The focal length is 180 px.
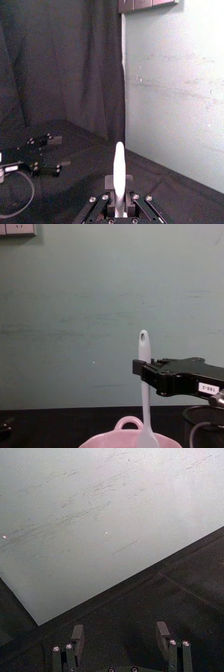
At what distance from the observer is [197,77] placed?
692mm

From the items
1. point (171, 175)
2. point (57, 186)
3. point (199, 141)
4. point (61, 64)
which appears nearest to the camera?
point (57, 186)

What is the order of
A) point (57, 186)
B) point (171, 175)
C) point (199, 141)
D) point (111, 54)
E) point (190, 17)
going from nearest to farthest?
point (57, 186)
point (171, 175)
point (190, 17)
point (199, 141)
point (111, 54)

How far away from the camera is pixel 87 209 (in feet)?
0.385

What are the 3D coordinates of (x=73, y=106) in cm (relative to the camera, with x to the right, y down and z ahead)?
(-19.2, -2.6, 90.1)

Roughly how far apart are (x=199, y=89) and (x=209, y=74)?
0.209 feet

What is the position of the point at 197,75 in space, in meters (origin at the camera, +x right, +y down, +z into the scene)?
(0.318, -0.135, 0.691)

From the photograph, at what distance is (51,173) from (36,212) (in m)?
0.103

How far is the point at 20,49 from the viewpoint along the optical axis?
27.46 inches

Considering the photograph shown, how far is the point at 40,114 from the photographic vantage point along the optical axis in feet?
2.731

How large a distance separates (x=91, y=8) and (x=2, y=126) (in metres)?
0.618

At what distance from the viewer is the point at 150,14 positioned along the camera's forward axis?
0.757m

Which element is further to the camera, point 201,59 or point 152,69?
point 152,69

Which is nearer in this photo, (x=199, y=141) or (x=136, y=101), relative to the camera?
(x=199, y=141)

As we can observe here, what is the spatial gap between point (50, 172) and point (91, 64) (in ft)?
1.996

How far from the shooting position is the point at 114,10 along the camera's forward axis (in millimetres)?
803

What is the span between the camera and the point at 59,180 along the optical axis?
0.474m

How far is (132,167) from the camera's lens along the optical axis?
0.523 meters

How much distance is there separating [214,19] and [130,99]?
1.562 feet

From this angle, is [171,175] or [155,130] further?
[155,130]

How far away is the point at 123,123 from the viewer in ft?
3.171

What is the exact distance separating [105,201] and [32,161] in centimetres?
28.1

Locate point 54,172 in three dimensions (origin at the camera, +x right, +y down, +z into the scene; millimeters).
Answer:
(-113, 120, 359)
